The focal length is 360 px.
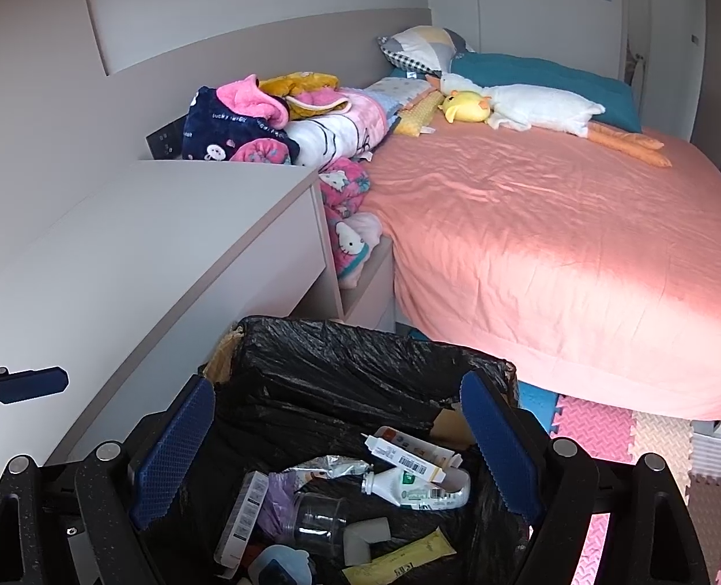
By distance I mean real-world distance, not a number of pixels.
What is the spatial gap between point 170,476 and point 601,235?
98.3 cm

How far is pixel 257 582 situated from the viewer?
0.32 metres

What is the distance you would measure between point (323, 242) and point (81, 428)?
0.43m

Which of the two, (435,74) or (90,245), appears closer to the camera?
(90,245)

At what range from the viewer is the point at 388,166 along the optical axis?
3.409ft

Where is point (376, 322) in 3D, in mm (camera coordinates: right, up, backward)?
(41, -75, -901)

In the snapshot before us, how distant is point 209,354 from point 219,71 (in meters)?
0.81

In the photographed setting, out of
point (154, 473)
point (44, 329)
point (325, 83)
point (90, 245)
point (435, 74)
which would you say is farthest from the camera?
point (435, 74)

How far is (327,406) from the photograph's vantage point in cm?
45.5

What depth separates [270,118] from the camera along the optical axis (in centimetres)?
68.3

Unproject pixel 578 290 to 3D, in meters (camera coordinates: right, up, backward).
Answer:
(0.513, 0.002, -0.717)

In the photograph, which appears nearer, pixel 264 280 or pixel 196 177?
pixel 264 280

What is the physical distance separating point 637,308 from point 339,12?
1.51 metres

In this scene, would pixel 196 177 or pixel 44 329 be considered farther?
pixel 196 177

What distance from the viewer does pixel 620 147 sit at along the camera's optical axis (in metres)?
1.09

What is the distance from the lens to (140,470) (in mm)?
65

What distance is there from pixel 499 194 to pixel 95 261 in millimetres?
943

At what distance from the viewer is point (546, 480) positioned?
0.222 feet

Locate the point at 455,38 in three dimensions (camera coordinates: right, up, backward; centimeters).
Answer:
(58.1, 146.2, -162.0)

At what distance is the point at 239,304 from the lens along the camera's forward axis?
15.97 inches

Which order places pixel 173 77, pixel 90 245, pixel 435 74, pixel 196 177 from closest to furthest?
pixel 90 245
pixel 196 177
pixel 173 77
pixel 435 74

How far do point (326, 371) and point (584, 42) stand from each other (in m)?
2.95

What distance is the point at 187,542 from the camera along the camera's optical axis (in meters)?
0.31
